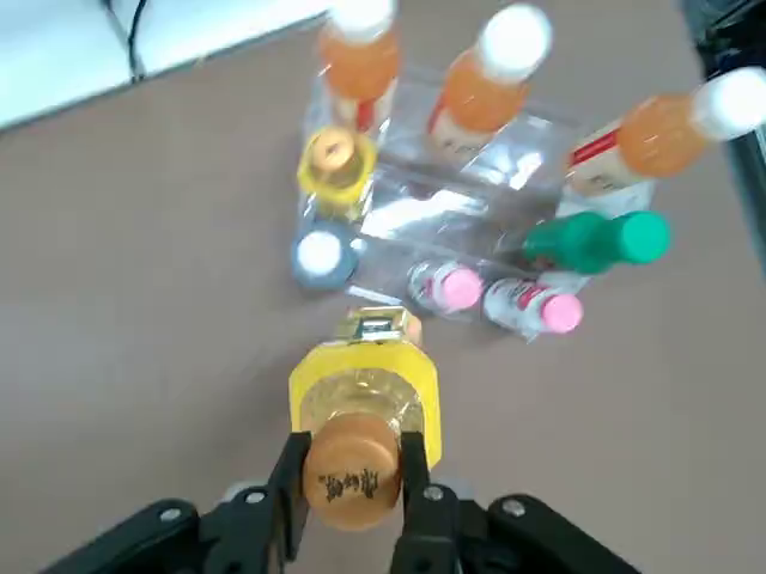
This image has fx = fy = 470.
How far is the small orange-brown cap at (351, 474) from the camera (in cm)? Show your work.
True span ≈ 3.2 cm
Opposite edges: (351, 414), (351, 530)
Span in pixels = 530 - 414 = 116 px
Distance = focal length · true span / span in pixels = 470 · 3.2 / 116 = 13.0 cm
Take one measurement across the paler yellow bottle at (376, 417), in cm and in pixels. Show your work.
True span ≈ 5.8 cm
Opposite edges: (292, 423), (439, 413)
Span in pixels = √((439 - 292)² + (423 - 413)²) = 147 px
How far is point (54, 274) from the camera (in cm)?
63.7
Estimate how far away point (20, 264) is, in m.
0.634
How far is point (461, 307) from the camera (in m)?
0.466
